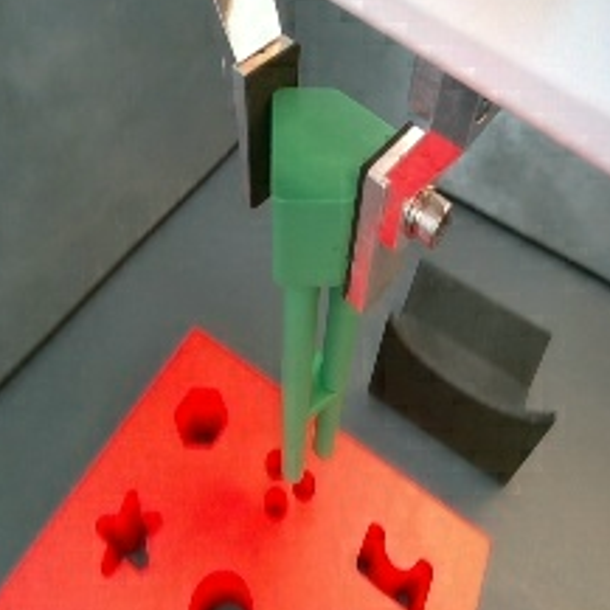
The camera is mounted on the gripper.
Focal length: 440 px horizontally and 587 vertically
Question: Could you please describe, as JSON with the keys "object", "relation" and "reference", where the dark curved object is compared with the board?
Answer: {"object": "dark curved object", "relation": "next to", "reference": "red board"}

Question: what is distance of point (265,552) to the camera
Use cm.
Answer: 25.4

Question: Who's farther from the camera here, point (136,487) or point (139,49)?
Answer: point (139,49)

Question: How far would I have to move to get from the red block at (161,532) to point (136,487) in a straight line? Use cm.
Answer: 2.8

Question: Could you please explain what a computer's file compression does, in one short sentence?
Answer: It encodes a file's data more compactly so that it takes up less storage space.

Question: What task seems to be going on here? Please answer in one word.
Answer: Insertion

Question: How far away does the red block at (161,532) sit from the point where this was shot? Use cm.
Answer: 25.4

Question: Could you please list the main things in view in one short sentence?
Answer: A gripper, a green pronged piece, a red board with shaped holes and a dark curved holder are in view.

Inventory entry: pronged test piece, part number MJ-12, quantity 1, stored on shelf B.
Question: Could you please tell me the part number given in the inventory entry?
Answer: Part number MJ-12

